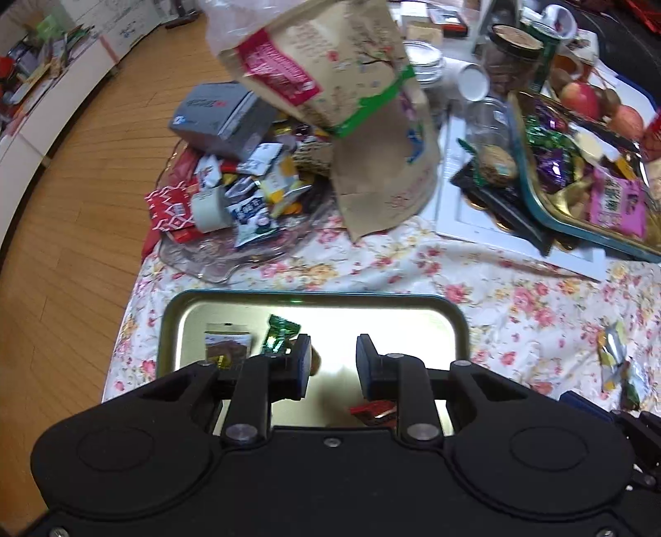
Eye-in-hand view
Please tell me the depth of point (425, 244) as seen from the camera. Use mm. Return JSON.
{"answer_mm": 297}
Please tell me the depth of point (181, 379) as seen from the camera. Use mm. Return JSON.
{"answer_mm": 82}
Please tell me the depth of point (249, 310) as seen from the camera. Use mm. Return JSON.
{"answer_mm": 314}
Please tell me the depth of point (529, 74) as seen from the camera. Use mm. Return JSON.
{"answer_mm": 302}
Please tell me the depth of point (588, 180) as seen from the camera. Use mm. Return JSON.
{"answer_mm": 252}
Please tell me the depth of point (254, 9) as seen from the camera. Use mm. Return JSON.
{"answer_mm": 203}
